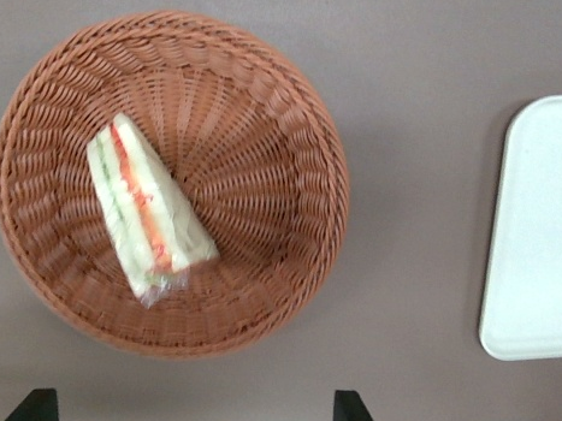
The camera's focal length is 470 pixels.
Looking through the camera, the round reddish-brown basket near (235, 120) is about 39.7 cm away.
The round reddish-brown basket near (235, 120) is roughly 28.7 cm across.
